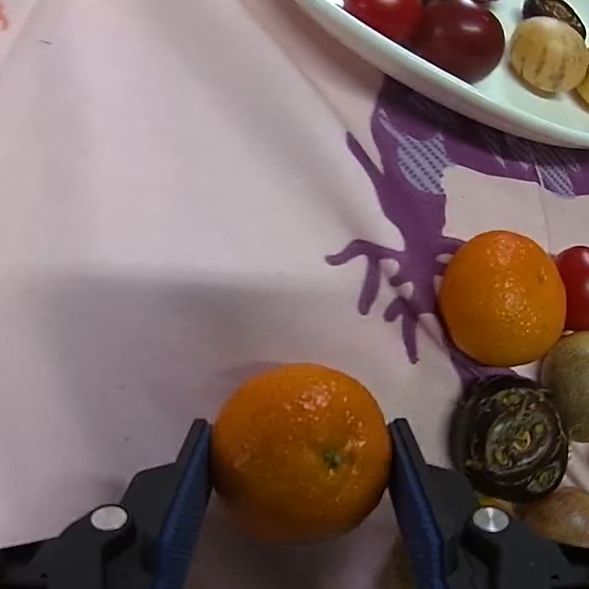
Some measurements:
Imagine someone sliding the dark fruit seen at (510,436) over to the orange mandarin seen at (299,454). Right or left, in the image?
=> Left
Hey, can you tell me if the orange mandarin seen at (299,454) is narrower than 4 inches?
=> Yes
